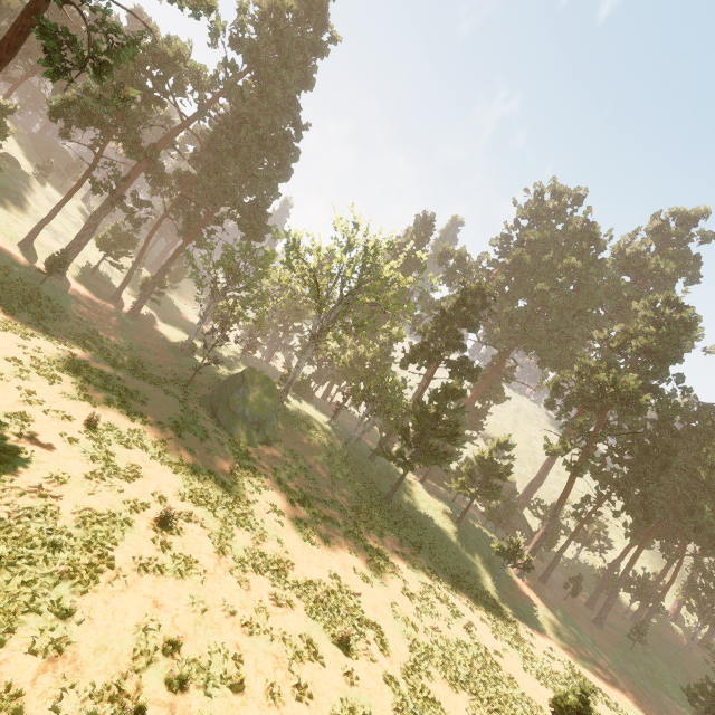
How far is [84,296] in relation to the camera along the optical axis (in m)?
36.2

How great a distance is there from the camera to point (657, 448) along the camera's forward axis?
3959cm

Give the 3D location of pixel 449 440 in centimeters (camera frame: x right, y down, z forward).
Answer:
(882, 797, 3422)

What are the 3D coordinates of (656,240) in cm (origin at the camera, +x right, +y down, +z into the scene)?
(4963, -1939, 5938)

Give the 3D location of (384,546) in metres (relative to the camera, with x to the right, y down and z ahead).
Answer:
(2.12, 14.69, 27.73)

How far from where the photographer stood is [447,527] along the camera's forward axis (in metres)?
38.5

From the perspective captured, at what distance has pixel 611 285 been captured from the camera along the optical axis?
58781mm

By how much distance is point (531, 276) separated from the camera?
192ft

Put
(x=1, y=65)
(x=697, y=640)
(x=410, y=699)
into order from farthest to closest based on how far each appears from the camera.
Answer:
(x=697, y=640) > (x=1, y=65) > (x=410, y=699)

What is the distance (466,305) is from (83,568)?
37.4 metres

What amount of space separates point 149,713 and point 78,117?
42.6 meters

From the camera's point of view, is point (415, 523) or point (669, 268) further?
point (669, 268)

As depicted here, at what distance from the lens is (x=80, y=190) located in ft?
232

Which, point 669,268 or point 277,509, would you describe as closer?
point 277,509

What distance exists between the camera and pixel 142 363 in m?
31.4

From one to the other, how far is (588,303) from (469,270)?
58.4ft

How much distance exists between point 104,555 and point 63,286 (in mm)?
33069

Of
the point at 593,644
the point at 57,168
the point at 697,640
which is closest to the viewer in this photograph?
the point at 593,644

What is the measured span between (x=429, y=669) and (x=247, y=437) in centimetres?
1972

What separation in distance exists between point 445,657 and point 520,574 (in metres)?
24.8

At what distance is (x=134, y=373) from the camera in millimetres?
26484

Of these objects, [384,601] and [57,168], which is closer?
[384,601]

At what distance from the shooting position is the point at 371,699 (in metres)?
13.3
